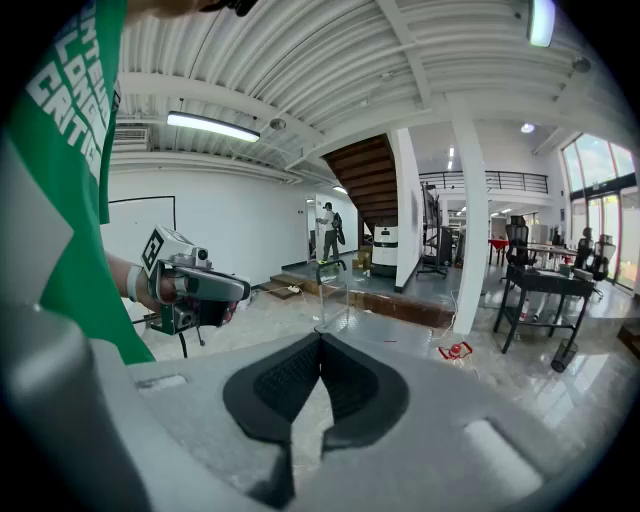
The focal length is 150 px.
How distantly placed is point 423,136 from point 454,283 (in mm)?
4719

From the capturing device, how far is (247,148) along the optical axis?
2296 millimetres

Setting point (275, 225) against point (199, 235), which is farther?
point (275, 225)

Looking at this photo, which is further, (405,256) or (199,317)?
(405,256)

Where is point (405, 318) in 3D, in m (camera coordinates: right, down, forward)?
(1.123, 0.781, 1.770)

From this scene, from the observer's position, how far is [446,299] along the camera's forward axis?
161.8 cm

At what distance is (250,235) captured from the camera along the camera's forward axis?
9.972 ft

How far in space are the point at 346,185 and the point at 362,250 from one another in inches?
62.57

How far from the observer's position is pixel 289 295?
273.8 cm

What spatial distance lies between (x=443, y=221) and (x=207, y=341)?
26.476 ft

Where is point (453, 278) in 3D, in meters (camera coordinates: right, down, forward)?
(2.511, 0.362, 2.304)

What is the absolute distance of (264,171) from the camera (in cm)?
269.9

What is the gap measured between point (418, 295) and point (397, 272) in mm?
436

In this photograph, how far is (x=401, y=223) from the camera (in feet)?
6.093

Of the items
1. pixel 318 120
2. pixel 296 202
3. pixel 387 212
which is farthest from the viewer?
pixel 296 202

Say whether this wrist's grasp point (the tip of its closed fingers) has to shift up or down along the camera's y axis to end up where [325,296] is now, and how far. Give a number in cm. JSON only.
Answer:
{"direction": "down", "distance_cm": 32.5}

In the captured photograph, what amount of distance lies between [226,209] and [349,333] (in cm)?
296.7

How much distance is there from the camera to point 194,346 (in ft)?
4.295

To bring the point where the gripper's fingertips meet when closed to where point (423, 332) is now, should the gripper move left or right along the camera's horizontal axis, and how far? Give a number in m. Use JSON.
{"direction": "right", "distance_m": 1.036}

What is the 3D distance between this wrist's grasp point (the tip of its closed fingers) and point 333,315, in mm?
1777

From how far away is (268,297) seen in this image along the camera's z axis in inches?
109.56

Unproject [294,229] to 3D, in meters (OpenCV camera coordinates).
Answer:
(-0.678, -0.787, 3.931)

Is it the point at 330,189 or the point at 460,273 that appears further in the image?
the point at 330,189

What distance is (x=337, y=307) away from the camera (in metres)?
1.893

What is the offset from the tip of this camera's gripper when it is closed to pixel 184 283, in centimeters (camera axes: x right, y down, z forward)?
(-17.3, -2.1, 5.4)

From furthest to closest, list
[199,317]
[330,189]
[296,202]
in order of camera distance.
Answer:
[330,189]
[296,202]
[199,317]

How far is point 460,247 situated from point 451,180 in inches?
167.24
